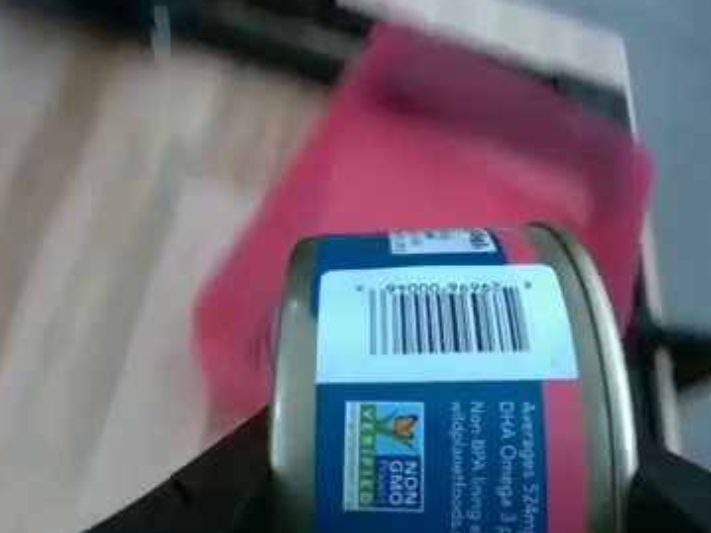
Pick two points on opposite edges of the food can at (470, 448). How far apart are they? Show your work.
Real size ~ 4.4 cm
Edge pixels: (272, 448), (634, 448)
Size in the image = 634 - 272 = 362 px
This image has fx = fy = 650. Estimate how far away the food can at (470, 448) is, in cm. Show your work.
Distance = focal length * real size / size in the image = 650 * 4.4 / 362 = 7.9 cm
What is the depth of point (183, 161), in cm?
37.2
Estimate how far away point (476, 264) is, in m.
0.091
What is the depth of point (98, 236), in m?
0.334
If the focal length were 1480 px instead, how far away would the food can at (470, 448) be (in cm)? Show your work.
Distance = focal length * real size / size in the image = 1480 * 4.4 / 362 = 18.0 cm
